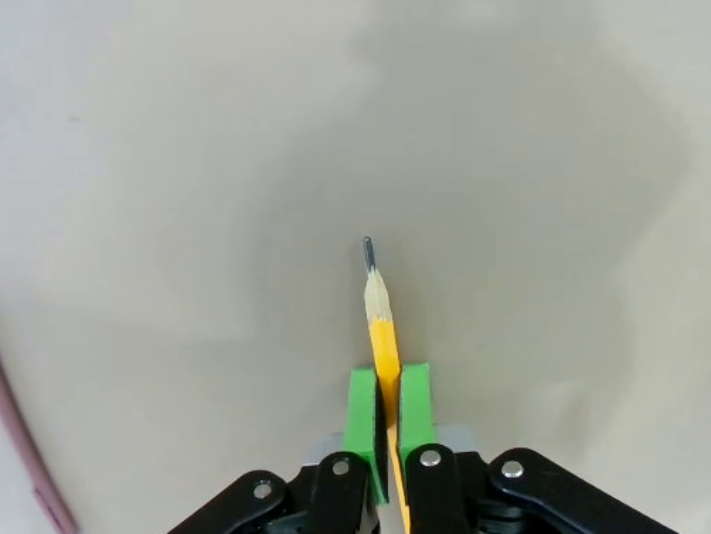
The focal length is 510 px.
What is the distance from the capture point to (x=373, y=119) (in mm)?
126

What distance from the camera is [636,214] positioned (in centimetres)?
13.1

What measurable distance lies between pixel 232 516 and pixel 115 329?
8.8 cm

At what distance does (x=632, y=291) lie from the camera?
0.141 meters

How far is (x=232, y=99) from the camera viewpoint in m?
0.126

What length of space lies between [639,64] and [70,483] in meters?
0.267

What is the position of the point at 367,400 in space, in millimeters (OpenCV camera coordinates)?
(3, 35, 132)

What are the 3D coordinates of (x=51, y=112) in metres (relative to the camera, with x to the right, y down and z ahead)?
(-0.090, -0.045, 0.129)

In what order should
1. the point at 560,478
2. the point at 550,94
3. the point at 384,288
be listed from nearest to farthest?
1. the point at 560,478
2. the point at 550,94
3. the point at 384,288

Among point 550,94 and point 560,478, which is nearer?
point 560,478

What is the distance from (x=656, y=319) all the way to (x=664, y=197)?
0.135 feet

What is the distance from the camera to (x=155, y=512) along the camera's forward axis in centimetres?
19.6

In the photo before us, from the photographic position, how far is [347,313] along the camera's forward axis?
149 mm

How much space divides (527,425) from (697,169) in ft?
0.330

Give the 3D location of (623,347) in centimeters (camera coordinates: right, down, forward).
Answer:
(8.7, 2.7, 15.0)

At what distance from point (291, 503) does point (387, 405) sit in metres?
0.058

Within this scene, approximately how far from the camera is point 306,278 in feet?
0.477

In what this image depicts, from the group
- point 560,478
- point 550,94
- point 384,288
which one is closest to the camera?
point 560,478

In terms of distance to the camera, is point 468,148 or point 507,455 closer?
point 507,455

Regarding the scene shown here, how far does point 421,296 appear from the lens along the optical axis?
0.478ft

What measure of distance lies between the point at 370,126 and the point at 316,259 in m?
0.040

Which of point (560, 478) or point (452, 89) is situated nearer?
point (560, 478)

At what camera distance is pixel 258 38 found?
119mm
